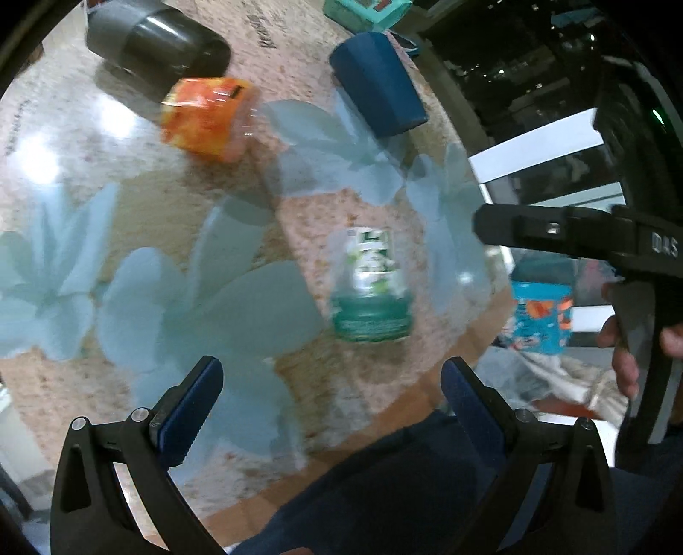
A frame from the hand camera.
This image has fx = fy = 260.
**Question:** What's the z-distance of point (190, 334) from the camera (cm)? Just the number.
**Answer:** 16.9

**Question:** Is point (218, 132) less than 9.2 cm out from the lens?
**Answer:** no

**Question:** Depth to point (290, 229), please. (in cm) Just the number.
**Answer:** 21.0

